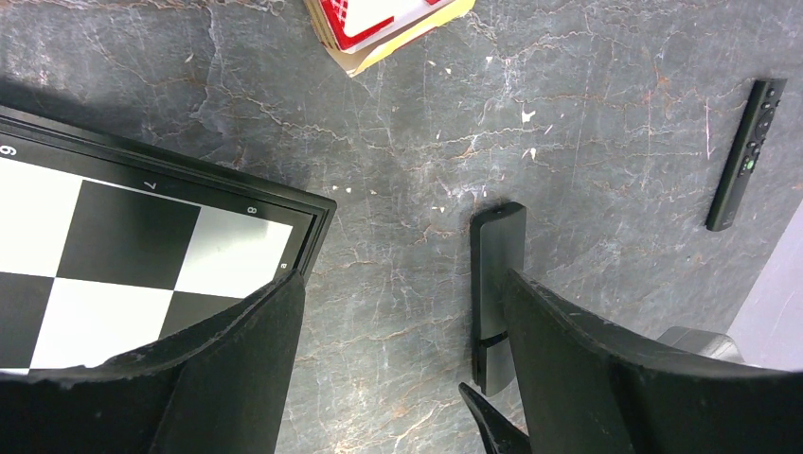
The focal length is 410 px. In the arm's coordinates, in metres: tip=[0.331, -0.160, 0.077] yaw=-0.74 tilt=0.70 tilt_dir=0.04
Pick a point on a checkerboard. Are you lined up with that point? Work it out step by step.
Checkerboard: pixel (129, 260)
Going straight down, the gripper lands at: (333, 220)
Error right in the picture: about -0.084 m
Error up in the picture: about 0.010 m, ignoring height (the point only appears below the landing spot because of the viewpoint)
Picture right, in the arm's axes = (cos(yaw), sin(yaw)) = (cos(-0.74), sin(-0.74)) = (0.738, -0.674)
Picture up, in the arm's axes = (-sin(yaw), cos(yaw)) = (0.674, 0.738)
Move = error right * picture right + error up * picture up = -0.084 * (0.738, -0.674) + 0.010 * (0.674, 0.738) = (-0.055, 0.064) m
Target = tip + move = (0.331, -0.160) + (-0.055, 0.064) = (0.276, -0.096) m
Length of the move = sqrt((-0.055)^2 + 0.064^2) = 0.084 m
Lined up (within 0.02 m)? 0.084 >= 0.02, so no
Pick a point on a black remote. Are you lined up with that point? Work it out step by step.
Black remote: pixel (768, 89)
Going straight down, the gripper lands at: (333, 220)
Error right in the picture: about 0.413 m
Error up in the picture: about 0.043 m
Picture right, in the arm's axes = (cos(yaw), sin(yaw)) = (cos(-0.74), sin(-0.74)) = (0.738, -0.674)
Picture up, in the arm's axes = (-sin(yaw), cos(yaw)) = (0.674, 0.738)
Move = error right * picture right + error up * picture up = 0.413 * (0.738, -0.674) + 0.043 * (0.674, 0.738) = (0.334, -0.247) m
Target = tip + move = (0.331, -0.160) + (0.334, -0.247) = (0.665, -0.407) m
Length of the move = sqrt(0.334^2 + (-0.247)^2) = 0.415 m
Lined up (within 0.02 m)? 0.415 >= 0.02, so no
